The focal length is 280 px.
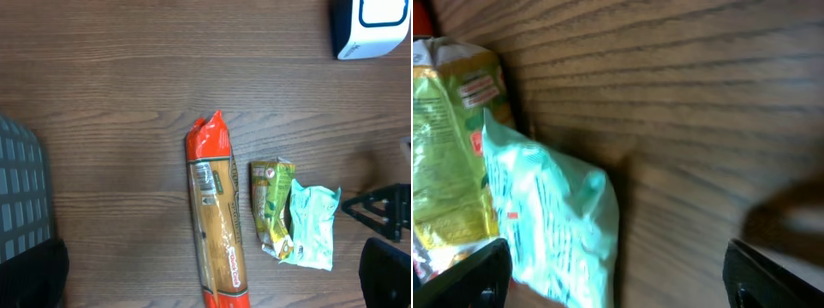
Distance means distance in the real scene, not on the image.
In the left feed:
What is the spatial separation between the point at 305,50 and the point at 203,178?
0.274m

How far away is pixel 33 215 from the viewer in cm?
33.0

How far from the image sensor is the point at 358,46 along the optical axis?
41.3 cm

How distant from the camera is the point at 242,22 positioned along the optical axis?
0.451m

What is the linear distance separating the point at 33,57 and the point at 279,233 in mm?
449

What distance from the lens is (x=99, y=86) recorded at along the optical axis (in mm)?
431

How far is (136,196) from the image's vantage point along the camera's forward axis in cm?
42.1

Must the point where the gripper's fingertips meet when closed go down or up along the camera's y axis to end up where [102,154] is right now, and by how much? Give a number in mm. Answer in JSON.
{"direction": "up", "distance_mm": 33}

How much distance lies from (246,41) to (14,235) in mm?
406

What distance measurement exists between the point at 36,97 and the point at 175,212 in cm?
27.5

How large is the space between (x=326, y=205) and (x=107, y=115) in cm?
35.8

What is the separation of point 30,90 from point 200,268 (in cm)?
37.1

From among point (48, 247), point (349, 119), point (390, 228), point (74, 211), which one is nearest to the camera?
point (48, 247)

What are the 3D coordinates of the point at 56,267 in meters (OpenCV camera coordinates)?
(-0.048, 0.037, 0.090)

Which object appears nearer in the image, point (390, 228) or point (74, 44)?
point (390, 228)

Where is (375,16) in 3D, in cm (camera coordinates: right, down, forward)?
(24.3, -19.7, 39.0)

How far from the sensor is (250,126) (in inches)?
17.28

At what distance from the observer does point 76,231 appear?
41.3 centimetres

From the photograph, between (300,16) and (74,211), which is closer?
(74,211)

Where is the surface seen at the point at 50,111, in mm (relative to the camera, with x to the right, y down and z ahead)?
(-235, -64, 425)

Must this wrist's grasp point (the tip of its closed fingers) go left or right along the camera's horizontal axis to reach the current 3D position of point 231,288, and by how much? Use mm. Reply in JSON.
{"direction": "right", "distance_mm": 35}

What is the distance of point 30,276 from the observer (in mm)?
77

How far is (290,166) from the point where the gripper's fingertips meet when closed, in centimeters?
31.1

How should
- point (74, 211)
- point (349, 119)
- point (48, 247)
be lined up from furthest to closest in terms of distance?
point (349, 119) > point (74, 211) > point (48, 247)

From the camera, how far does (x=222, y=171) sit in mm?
381

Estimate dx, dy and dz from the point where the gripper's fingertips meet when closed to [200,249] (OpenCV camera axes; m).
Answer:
(-0.007, 0.101, 0.299)

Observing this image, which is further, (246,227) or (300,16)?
(300,16)
